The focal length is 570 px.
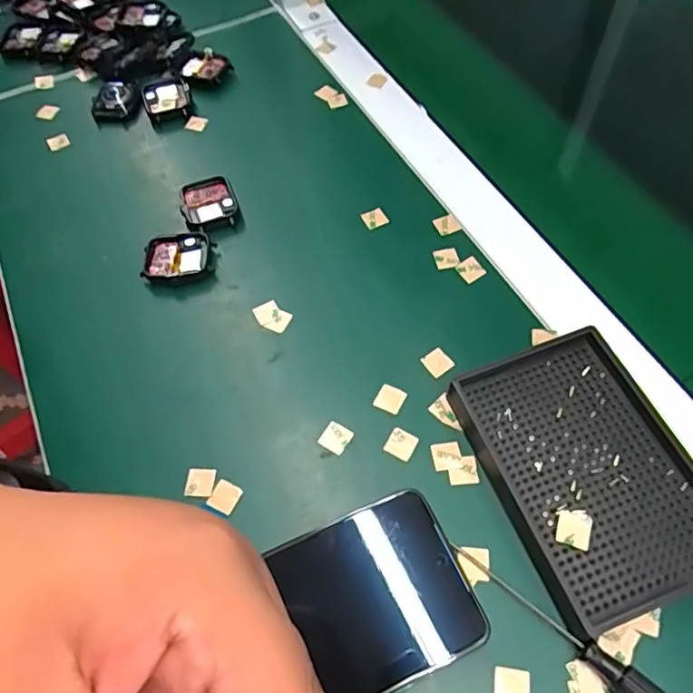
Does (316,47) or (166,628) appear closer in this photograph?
(166,628)

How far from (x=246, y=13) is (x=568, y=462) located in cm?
49.4

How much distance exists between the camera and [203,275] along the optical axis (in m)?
0.38

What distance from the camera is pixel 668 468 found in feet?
0.95

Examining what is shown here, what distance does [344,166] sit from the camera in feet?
1.42

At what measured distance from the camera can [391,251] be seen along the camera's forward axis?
39.6 cm

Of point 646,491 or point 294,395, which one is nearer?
point 646,491

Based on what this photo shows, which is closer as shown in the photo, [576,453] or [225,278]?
[576,453]

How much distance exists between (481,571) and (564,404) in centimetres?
9.9

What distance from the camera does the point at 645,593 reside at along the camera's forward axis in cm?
26.3

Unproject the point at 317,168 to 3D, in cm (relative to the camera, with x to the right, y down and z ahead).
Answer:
(-2.2, -13.5, 43.3)

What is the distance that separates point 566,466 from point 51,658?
9.72 inches

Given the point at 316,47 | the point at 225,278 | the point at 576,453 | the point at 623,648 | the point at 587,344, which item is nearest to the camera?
the point at 623,648

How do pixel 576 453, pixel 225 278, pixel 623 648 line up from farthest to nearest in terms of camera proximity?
pixel 225 278
pixel 576 453
pixel 623 648

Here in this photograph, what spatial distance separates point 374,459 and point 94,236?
261 mm

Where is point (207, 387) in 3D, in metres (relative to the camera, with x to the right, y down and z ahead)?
(-0.083, 0.025, 0.343)

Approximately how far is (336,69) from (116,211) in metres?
0.23

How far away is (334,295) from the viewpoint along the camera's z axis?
37.6 cm

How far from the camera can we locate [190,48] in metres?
0.50

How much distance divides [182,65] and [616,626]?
1.682 feet

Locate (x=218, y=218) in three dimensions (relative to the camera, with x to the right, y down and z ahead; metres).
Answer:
(-0.091, -0.091, 0.408)

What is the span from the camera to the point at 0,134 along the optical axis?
0.48 metres

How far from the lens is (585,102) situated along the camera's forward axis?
86.5cm
